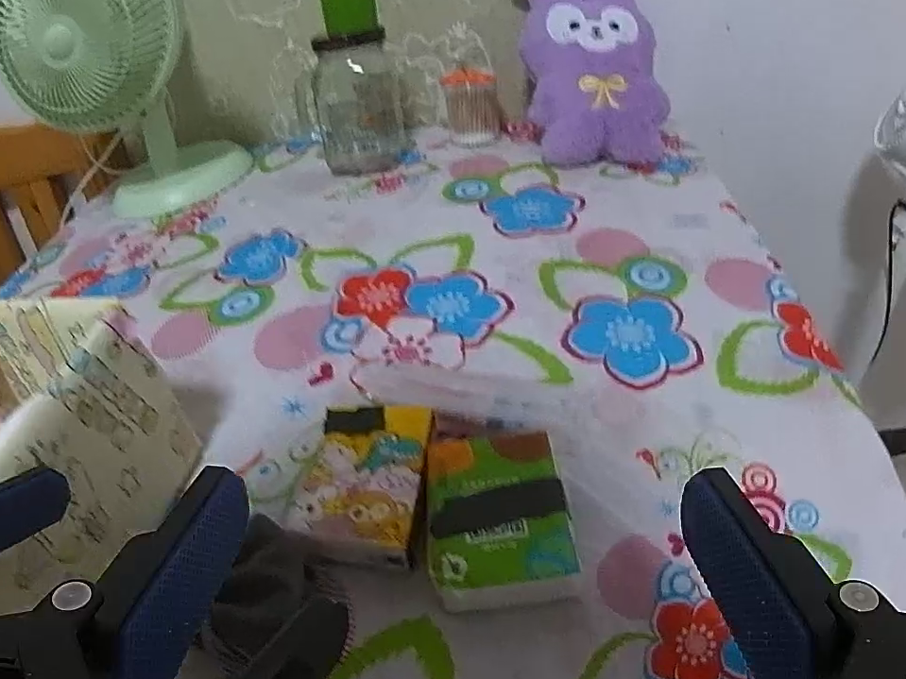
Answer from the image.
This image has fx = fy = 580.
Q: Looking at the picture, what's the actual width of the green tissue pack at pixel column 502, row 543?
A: That'd be about 54 millimeters.
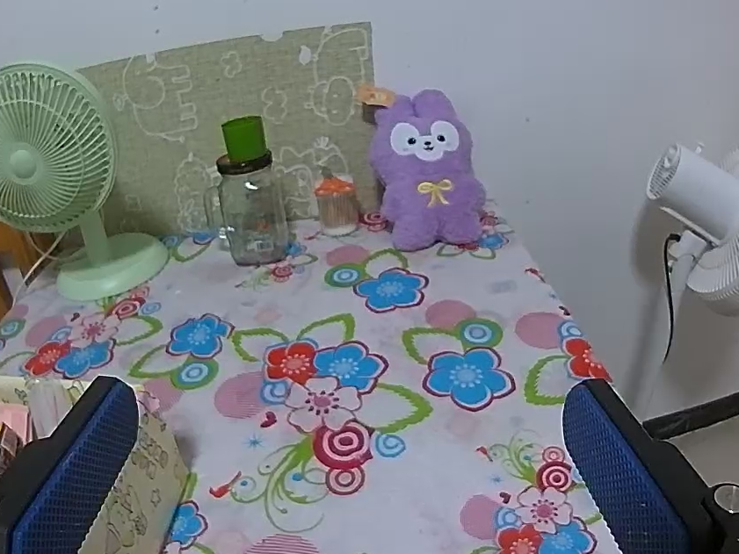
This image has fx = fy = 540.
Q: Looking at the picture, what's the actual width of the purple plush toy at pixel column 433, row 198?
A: That'd be about 119 millimeters.
